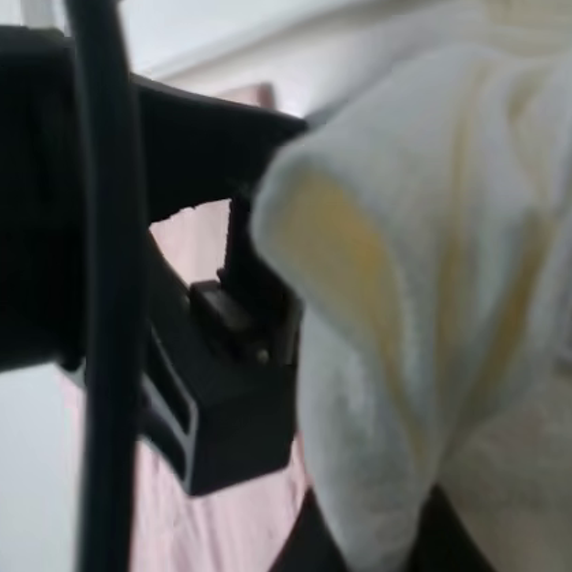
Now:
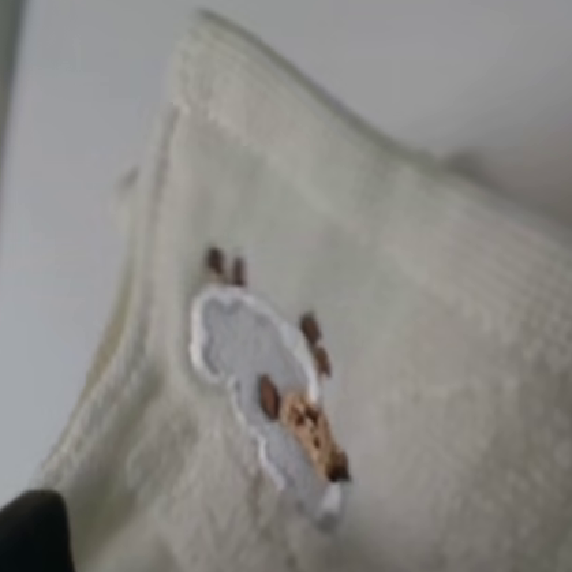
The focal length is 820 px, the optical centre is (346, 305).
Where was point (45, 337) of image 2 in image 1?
out of view
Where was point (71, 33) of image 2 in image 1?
out of view
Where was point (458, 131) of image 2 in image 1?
out of view
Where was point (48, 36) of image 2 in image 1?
out of view
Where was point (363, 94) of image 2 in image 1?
out of view
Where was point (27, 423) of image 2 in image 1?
out of view
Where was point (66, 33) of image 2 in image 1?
out of view
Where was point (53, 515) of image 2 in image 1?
on the gripper
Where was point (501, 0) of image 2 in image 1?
out of view
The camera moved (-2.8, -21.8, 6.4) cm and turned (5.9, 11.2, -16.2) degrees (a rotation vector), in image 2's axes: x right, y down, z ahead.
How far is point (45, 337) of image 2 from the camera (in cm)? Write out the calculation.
Same point in image 1: out of view, so can't triangulate
Estimated depth ≈ 28.5 cm
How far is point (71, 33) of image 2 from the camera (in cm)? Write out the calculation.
Same point in image 1: out of view, so can't triangulate
Estimated depth ≈ 28.8 cm
